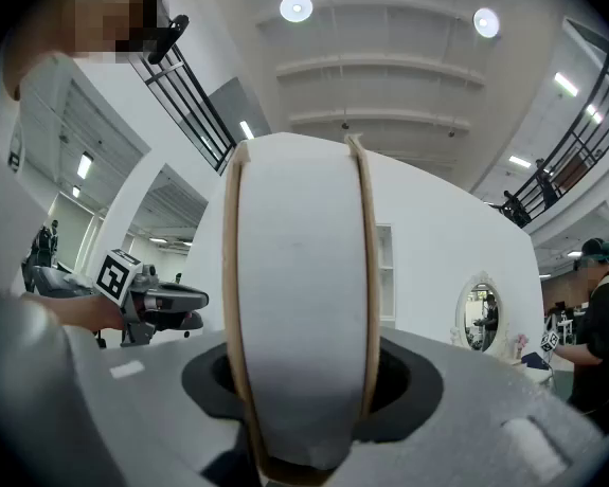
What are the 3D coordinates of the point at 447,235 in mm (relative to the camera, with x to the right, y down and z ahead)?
(1245, -74, 1104)

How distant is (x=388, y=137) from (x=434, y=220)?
3884 mm

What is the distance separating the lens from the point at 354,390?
60 millimetres

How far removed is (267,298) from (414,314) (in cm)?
130.7

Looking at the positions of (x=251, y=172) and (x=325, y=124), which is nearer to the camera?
(x=251, y=172)

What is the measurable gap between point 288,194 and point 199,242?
6.336 ft

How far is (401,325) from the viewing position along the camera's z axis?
0.952 m

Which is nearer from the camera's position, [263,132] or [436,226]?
[436,226]

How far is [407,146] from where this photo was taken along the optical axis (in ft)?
12.177

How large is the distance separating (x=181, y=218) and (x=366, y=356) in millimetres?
3377

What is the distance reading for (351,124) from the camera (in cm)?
359.1

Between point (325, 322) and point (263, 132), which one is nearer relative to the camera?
point (325, 322)

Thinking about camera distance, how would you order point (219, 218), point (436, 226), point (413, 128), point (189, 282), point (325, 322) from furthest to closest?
1. point (413, 128)
2. point (219, 218)
3. point (189, 282)
4. point (436, 226)
5. point (325, 322)

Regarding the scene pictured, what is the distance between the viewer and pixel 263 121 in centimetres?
326.7

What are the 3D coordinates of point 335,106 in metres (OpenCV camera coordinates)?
(0.754, -3.518, 3.316)

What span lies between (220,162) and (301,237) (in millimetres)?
2647

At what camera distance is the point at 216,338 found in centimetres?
7.4

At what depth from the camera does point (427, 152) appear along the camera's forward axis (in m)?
3.647

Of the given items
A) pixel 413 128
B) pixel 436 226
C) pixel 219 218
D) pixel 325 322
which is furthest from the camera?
pixel 413 128

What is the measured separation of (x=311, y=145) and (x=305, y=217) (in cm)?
215.8

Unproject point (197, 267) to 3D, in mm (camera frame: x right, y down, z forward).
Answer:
(-1117, 245, 1490)

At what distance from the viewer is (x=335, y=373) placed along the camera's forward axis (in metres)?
0.062

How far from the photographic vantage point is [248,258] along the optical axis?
6.7cm
